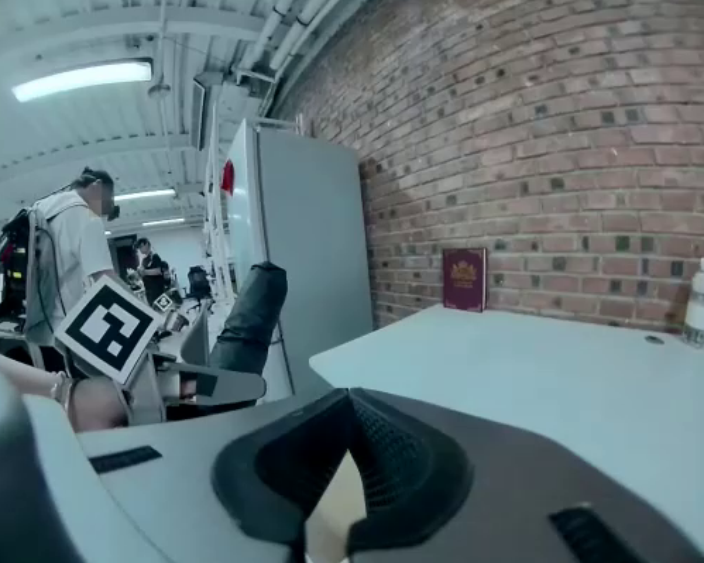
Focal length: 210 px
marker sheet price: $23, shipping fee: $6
Which one is more distant from the lens: pixel (x=364, y=422) or the umbrella at pixel (x=249, y=319)? Answer in a sentence. That would be the umbrella at pixel (x=249, y=319).
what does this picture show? a gripper's view of a white table by a brick wall, with a dark red passport-like booklet standing on it and people working off to the left.
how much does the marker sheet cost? the marker sheet costs $23.
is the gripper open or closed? closed, the tips are touching
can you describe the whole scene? it's an indoor workspace with a white table against a brick wall, and a dark red booklet with a gold emblem stands at the back of the table. a tall grey cabinet is beside the wall, and on the left a hand-held device with a black and white square marker is next to a long dark object. people are standing further back under bright ceiling lights.
